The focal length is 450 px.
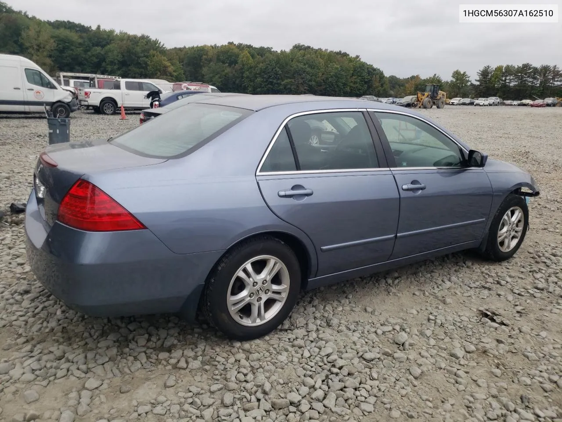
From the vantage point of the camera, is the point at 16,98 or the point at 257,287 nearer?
the point at 257,287

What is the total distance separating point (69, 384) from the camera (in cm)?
245

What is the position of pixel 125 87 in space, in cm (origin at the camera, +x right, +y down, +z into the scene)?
(-772, -613, 2242)

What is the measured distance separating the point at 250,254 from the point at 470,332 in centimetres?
170

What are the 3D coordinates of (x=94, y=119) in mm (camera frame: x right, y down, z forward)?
(-7752, -3789, 18797)

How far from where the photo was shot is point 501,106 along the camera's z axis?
220 ft

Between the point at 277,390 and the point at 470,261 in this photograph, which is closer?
the point at 277,390

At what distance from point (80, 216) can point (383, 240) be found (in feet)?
6.89

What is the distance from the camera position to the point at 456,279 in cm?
408

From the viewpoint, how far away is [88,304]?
2.36 meters

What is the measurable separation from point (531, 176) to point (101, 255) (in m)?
4.21

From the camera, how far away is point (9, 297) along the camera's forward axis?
3320 millimetres

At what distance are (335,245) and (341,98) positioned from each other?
1.24m

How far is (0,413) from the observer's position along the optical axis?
2.20m

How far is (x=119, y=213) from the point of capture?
2.32 m

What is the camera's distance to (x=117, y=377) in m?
2.54

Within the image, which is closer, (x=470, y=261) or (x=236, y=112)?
(x=236, y=112)

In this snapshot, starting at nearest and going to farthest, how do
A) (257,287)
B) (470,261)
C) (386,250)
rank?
(257,287) < (386,250) < (470,261)

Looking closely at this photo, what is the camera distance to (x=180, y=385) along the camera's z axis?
251 centimetres

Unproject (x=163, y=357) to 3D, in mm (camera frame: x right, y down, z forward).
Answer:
(-716, 886, 2744)

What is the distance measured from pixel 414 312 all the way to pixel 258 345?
4.20 feet

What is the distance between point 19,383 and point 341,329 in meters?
1.98

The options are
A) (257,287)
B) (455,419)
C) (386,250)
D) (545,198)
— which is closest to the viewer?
(455,419)
